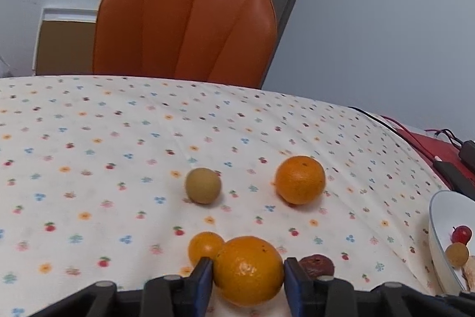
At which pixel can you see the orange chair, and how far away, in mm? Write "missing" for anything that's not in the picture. (x=187, y=16), 764 mm
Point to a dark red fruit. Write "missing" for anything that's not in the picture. (x=317, y=265)
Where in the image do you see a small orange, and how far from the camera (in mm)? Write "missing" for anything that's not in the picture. (x=206, y=246), 184 mm
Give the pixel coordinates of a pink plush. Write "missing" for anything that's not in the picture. missing
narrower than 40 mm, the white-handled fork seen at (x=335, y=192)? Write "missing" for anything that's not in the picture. missing
